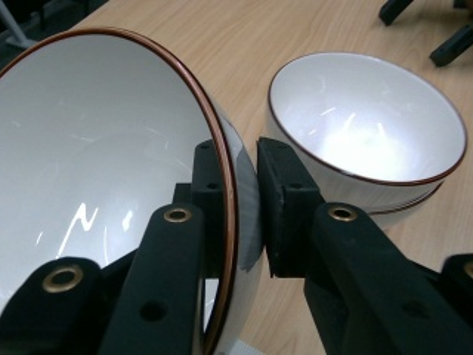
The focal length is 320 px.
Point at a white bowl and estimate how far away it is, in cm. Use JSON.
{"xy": [392, 114], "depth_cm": 21.0}
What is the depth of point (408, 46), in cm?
36.7
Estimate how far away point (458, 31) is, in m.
0.31
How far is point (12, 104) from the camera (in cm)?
16.2
